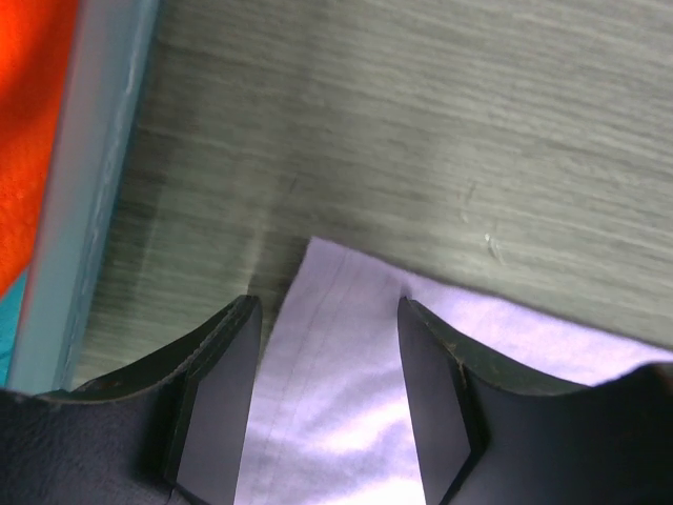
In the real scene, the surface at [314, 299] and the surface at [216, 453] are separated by 70 millimeters, point to point.
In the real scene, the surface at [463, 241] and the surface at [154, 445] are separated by 122 millimeters, point to point.
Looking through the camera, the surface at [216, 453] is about 93 millimeters away.
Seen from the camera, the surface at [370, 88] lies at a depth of 138 millimeters.
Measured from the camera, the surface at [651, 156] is 148 millimeters away.
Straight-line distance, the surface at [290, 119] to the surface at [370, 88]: 29 millimeters.
